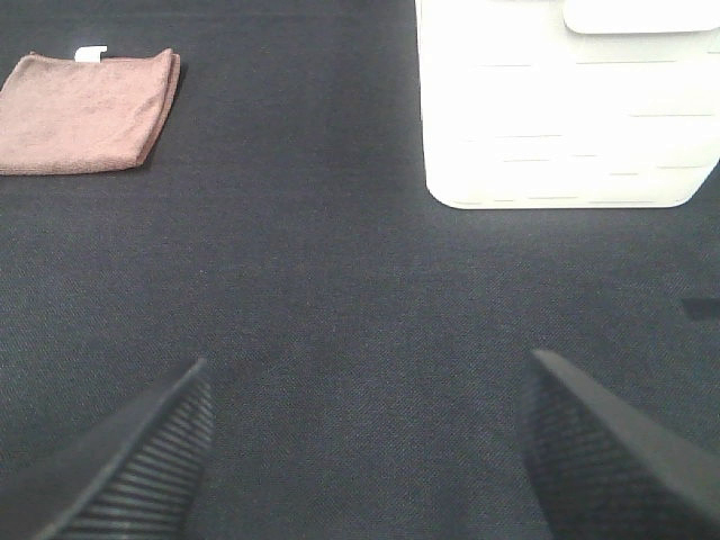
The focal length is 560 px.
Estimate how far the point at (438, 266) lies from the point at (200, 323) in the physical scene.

0.184 m or so.

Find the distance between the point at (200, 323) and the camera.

Approximately 0.412 m.

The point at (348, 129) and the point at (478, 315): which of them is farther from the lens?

Looks like the point at (348, 129).

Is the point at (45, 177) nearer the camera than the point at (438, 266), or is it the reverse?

The point at (438, 266) is in front.

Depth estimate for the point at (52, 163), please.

It's roughly 0.510 m from the lens.

